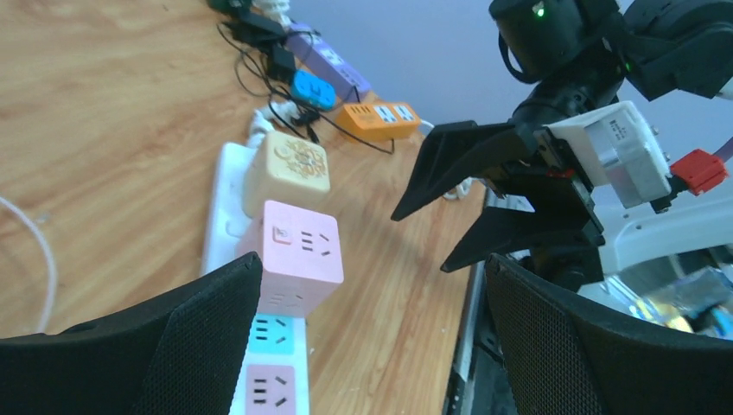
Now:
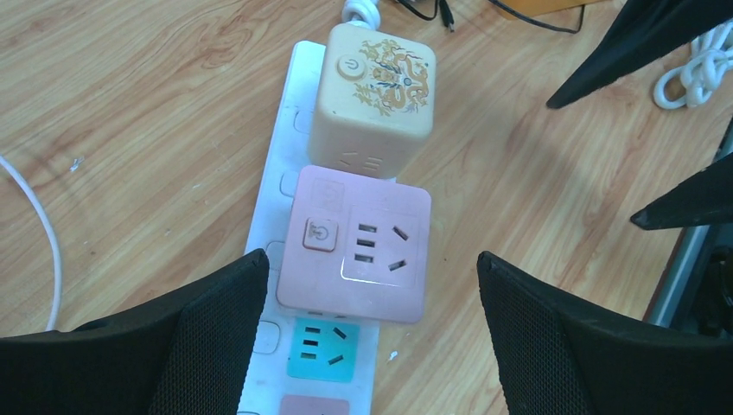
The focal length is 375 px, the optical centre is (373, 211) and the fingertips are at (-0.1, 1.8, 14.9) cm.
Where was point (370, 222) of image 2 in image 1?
[307, 231]
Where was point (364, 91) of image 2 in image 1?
[291, 165]
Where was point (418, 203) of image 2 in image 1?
[330, 223]
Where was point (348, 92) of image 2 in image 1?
[283, 165]
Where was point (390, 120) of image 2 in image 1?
[308, 181]
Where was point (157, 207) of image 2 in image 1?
[118, 251]
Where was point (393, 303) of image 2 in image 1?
[328, 270]
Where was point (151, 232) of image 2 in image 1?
[114, 269]
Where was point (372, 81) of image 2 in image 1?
[295, 160]
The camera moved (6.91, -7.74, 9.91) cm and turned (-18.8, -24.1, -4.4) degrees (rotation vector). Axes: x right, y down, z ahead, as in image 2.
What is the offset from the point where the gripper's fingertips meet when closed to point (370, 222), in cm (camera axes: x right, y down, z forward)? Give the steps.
Match in image 1: (307, 231)
Lens distortion: small
Without the rotation = (307, 231) rotated by (18.8, 24.1, 4.4) degrees = (473, 104)
Parallax in y = 104 - 222 = -118 px
Pixels from centre = 104 - 211 = -107 px
Depth = (focal length * move down - pixels from centre * move ahead) / parallax = (375 * (-7.74) - (-107) * 9.91) / (-118) = (-2902.5 - (-1060.37)) / (-118) = -1842.13 / (-118) = 15.6 cm
Right of the camera = (x - centre x) * depth / focal length = (370 - 373) * 15.6 / 375 = -0.1 cm
Down from the camera = (y - centre y) * depth / focal length = (222 - 211) * 15.6 / 375 = 0.5 cm
Offset = (right, down, depth) - fingertips = (-0.1, 0.5, 15.6) - (-0.1, 1.8, 14.9) = (0.0, -1.3, 0.7) cm
Between the fingers? maybe
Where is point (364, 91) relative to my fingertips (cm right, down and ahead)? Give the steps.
Match in image 1: (291, 165)
Lens distortion: small
Without the rotation = (291, 165) rotated by (18.8, 24.1, 4.4) degrees = (462, 27)
Parallax in x = 462 - 364 = 98 px
Pixels from centre = 462 - 373 = 89 px
Depth = (focal length * move right - pixels from centre * move ahead) / parallax = (375 * 6.91 - 89 * 9.91) / 98 = (2591.25 - 881.99) / 98 = 1709.26 / 98 = 17.4 cm
Right of the camera = (x - centre x) * depth / focal length = (364 - 373) * 17.4 / 375 = -0.4 cm
Down from the camera = (y - centre y) * depth / focal length = (91 - 211) * 17.4 / 375 = -5.6 cm
Offset = (right, down, depth) - fingertips = (-0.4, -5.6, 17.4) - (-0.1, 1.8, 14.9) = (-0.3, -7.4, 2.5) cm
Between the fingers? no
